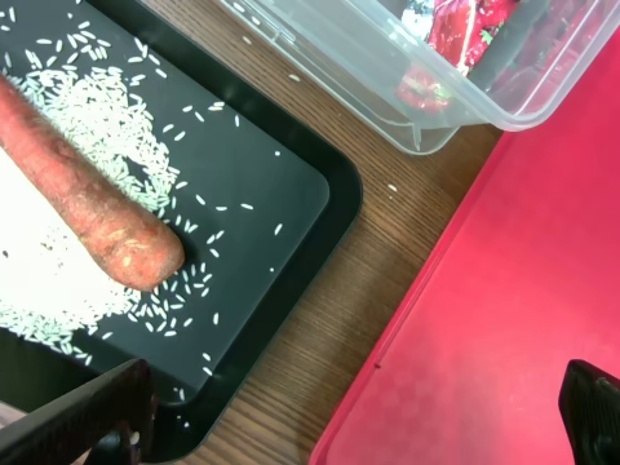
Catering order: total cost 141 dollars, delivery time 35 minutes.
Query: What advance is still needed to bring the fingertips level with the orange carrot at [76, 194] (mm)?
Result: 111 millimetres
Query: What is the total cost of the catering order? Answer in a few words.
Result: 141 dollars
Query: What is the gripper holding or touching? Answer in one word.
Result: Nothing
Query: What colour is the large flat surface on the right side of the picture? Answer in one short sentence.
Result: It is a bright pinkish red.
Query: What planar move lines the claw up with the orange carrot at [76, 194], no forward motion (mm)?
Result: left 132 millimetres, then up 4 millimetres
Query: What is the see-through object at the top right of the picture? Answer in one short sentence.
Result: It is a clear plastic container.
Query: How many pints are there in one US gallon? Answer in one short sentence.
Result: There are eight pints in one US gallon.
